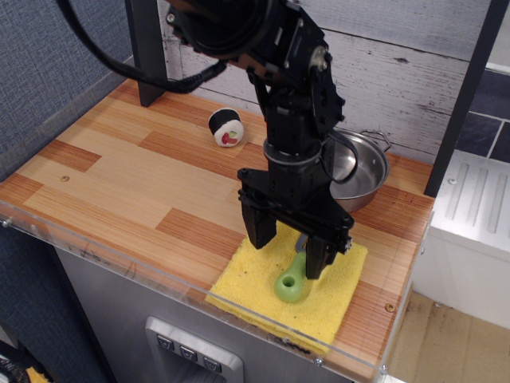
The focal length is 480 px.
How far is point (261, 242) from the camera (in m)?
0.409
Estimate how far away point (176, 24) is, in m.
0.244
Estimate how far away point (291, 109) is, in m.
0.303
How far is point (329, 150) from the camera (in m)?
0.350
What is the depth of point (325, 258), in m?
0.355
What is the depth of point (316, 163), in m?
0.342
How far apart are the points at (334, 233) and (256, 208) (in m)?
0.067
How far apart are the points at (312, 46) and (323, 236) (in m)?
0.137
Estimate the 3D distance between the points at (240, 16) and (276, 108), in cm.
10.0
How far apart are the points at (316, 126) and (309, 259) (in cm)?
10.9
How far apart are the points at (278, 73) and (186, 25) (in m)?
0.053
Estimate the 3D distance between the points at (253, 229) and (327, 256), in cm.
7.0
